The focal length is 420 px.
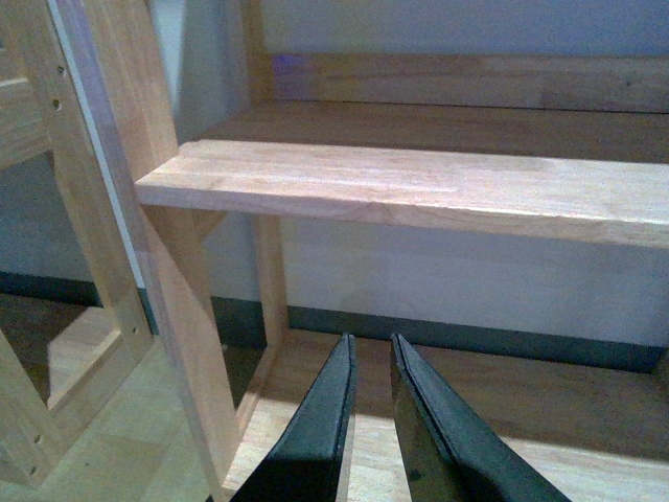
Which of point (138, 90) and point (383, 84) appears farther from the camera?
point (383, 84)

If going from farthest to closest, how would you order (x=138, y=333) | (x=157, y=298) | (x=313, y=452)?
(x=138, y=333)
(x=157, y=298)
(x=313, y=452)

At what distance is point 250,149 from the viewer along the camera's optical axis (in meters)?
0.37

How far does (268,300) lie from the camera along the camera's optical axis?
688 millimetres

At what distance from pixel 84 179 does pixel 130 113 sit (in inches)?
16.31

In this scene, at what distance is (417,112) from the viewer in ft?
1.55

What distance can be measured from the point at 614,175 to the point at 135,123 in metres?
0.36

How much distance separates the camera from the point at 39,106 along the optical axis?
55.5 cm

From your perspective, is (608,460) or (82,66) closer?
(82,66)

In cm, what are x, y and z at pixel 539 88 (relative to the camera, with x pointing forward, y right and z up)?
(47.2, 23.4, 19.2)

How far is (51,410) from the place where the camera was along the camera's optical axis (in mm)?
647

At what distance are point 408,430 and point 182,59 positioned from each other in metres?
0.59

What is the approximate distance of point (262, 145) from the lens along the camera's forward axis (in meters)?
0.38

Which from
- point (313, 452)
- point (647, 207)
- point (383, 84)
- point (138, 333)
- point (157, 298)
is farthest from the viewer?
point (138, 333)

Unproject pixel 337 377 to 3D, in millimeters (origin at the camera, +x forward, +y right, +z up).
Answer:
(80, 0, -23)

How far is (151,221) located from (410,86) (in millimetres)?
341

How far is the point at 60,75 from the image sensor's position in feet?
1.86

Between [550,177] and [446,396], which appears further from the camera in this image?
[550,177]

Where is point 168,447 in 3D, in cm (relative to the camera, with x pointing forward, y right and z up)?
(66.8, -26.9, -30.9)

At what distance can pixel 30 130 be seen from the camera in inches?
21.54

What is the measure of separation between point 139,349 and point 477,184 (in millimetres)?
753

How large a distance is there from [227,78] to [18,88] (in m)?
0.27

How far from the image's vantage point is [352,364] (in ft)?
0.28
